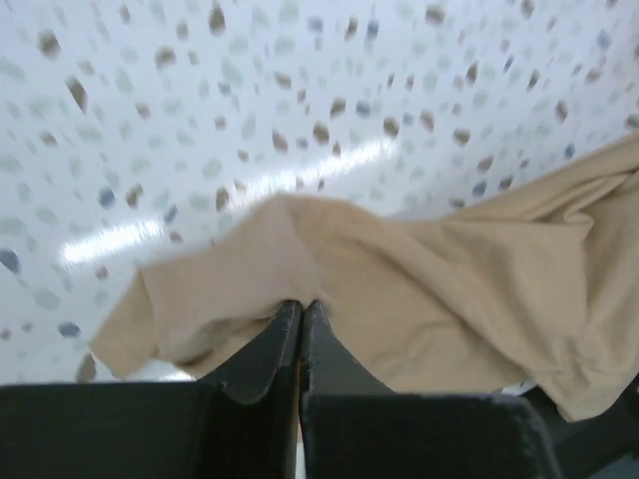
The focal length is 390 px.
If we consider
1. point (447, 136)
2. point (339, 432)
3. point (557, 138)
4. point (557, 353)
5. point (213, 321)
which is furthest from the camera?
point (557, 138)

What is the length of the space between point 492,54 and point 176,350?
0.418 metres

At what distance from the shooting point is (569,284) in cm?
31.3

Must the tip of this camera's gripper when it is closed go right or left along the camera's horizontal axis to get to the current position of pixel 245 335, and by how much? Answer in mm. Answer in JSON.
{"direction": "left", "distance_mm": 50}

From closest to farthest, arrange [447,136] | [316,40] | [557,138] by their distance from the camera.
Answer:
1. [316,40]
2. [447,136]
3. [557,138]

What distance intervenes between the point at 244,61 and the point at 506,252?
284 millimetres

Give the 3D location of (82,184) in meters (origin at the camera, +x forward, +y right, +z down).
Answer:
(0.324, -0.205, -0.049)

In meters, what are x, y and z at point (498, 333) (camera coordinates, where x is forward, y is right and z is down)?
(0.340, 0.152, 0.080)

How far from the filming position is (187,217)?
34.1cm

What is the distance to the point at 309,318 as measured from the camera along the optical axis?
0.393 feet

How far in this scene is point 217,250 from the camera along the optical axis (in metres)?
0.332

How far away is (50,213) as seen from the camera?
318 millimetres

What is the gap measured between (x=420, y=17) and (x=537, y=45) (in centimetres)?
13.9

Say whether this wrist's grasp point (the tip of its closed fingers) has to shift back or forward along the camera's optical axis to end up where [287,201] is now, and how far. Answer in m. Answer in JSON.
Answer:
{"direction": "forward", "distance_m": 0.200}

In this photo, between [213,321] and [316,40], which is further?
[316,40]

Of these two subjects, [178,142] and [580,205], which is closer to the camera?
[580,205]

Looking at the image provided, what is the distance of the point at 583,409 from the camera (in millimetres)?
372

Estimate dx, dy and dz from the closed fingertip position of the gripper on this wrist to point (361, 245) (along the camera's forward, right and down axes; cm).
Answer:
(19.7, 4.0, -2.2)

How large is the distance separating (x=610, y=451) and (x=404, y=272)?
12.64 inches

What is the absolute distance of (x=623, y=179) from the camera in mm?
309

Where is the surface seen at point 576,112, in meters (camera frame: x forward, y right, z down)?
(0.430, 0.280, -0.146)

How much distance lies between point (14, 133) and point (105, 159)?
7.0 cm

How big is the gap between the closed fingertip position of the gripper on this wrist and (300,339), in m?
0.042

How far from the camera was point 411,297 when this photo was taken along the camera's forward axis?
356 mm

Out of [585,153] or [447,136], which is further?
[585,153]

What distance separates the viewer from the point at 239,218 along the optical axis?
1.150ft

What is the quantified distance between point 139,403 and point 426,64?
42.6 centimetres
